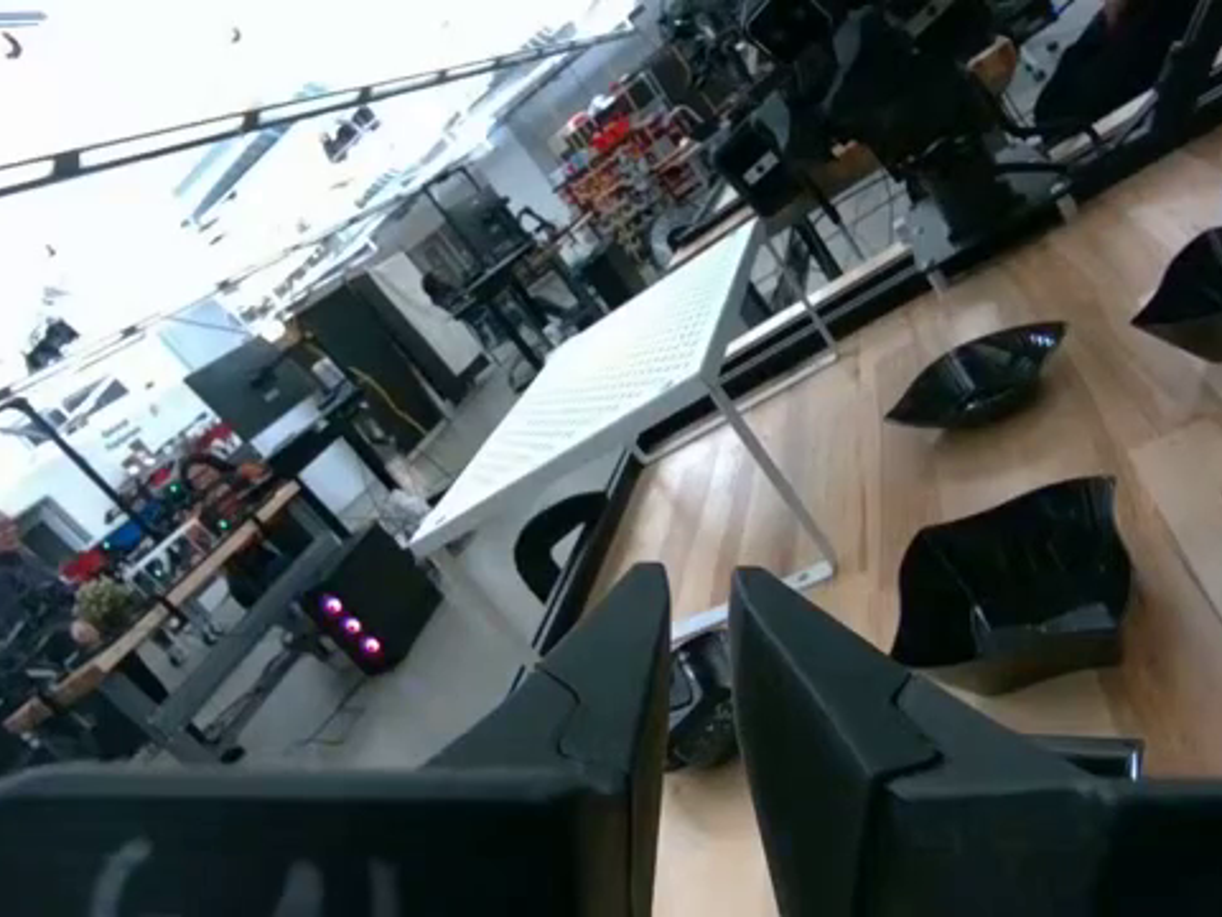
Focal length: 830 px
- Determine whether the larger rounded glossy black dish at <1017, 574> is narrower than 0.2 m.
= Yes
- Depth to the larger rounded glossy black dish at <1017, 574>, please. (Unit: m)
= 0.346
